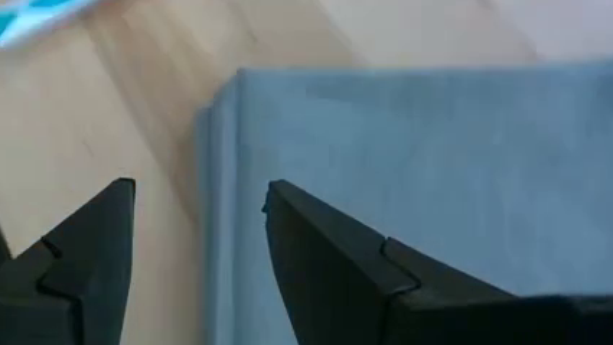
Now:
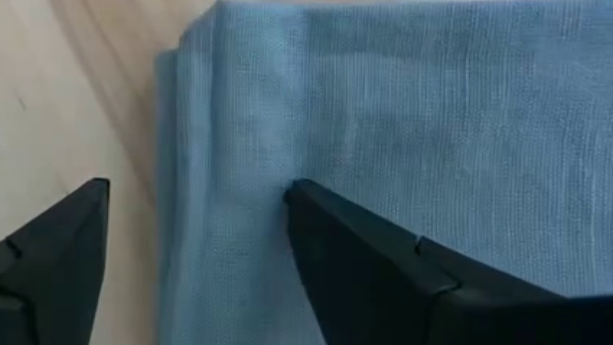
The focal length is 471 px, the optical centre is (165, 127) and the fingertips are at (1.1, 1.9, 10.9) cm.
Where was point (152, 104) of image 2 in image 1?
[192, 145]
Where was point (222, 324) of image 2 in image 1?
[255, 323]
